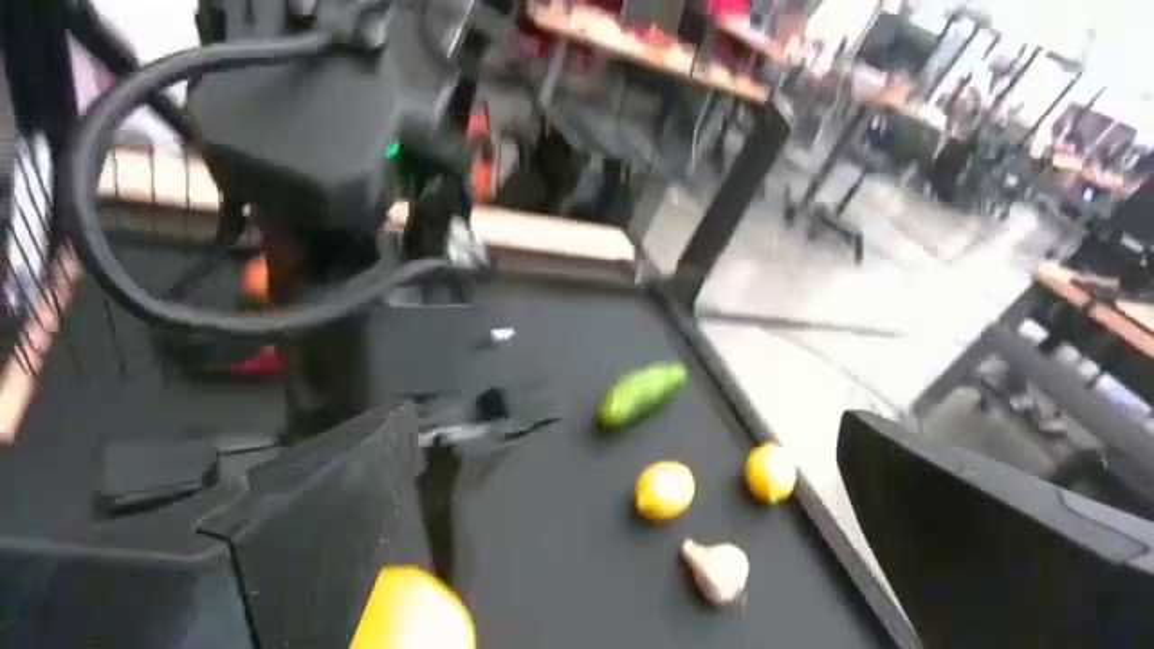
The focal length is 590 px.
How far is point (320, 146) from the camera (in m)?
0.19
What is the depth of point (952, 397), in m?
2.95
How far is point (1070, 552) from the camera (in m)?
0.06
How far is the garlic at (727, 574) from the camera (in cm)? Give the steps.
Actual size: about 5.1 cm
Edge pixels: (690, 571), (748, 576)
Size in the image = sqrt((748 - 690)^2 + (576 - 571)^2) = 58 px
Depth = focal length * actual size / size in the image = 590 * 5.1 / 58 = 51.9 cm
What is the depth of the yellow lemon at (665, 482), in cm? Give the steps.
Actual size: about 5.6 cm
Edge pixels: (665, 462), (665, 520)
Size in the image = 520 - 462 = 58 px
Depth = focal length * actual size / size in the image = 590 * 5.6 / 58 = 57.0 cm
